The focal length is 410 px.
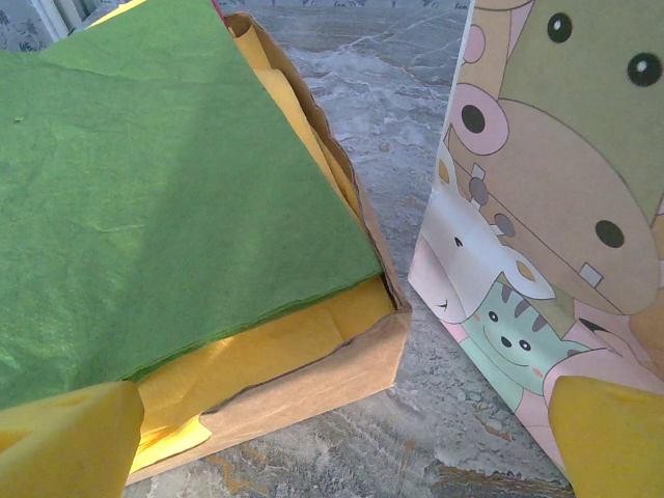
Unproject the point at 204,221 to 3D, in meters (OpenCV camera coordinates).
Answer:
(-0.044, -0.009, 0.135)

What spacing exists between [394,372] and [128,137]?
0.453ft

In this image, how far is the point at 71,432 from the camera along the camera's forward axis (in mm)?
71

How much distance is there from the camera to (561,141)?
0.08 m

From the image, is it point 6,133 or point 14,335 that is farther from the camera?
point 6,133

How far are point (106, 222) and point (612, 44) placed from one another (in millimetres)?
144

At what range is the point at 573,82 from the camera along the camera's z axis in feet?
0.25

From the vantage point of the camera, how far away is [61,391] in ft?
0.34

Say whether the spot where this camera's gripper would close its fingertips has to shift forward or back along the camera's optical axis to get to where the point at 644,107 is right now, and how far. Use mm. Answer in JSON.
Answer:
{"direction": "back", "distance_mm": 27}

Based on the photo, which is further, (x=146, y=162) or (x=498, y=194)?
(x=146, y=162)

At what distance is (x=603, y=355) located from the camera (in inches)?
3.93

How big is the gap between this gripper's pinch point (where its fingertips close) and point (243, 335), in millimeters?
36

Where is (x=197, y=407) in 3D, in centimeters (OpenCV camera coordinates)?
(-3.7, 4.1, 10.6)

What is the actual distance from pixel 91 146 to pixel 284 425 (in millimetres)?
131

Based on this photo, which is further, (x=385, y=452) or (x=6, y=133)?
(x=6, y=133)

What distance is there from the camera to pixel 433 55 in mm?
311

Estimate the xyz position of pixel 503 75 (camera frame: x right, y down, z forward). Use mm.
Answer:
(36, -38, 88)

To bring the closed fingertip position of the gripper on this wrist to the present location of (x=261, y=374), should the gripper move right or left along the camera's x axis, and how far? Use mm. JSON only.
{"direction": "left", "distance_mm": 21}

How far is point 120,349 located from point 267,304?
0.04 meters

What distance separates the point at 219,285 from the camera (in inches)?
4.73

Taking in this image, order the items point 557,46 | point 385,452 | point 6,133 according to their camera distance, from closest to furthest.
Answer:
1. point 557,46
2. point 385,452
3. point 6,133

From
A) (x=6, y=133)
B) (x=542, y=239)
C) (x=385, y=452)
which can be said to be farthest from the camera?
(x=6, y=133)

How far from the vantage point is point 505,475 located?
0.14 metres

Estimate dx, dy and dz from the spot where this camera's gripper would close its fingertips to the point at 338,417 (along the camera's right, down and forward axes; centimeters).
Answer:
(-0.1, 2.6, 5.5)

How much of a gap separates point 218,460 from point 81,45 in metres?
0.21

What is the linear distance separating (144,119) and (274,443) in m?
0.14

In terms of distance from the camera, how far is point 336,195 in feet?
0.45
